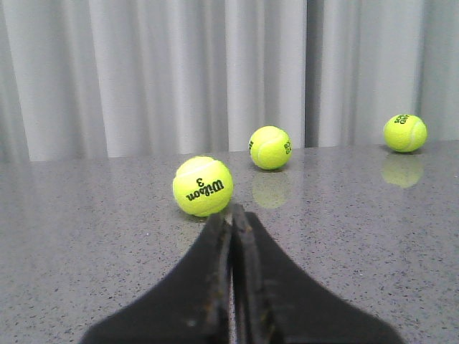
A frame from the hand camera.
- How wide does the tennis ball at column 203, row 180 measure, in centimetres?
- 6.6 centimetres
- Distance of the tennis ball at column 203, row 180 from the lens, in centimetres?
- 37.4 centimetres
